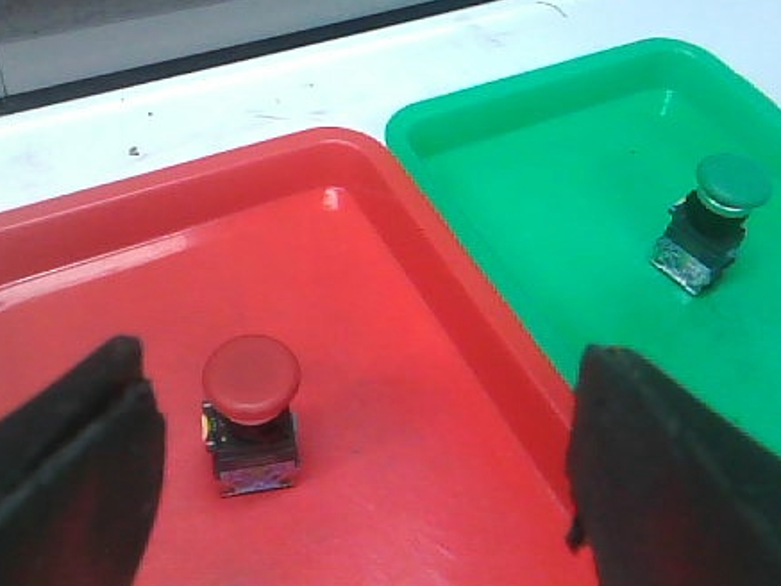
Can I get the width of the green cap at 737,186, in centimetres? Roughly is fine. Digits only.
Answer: 4
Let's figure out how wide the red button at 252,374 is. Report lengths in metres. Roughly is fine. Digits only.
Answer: 0.04
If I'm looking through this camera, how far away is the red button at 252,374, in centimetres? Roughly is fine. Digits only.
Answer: 34
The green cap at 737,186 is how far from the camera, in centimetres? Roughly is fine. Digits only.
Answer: 47
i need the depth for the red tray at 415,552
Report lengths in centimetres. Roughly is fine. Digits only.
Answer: 38
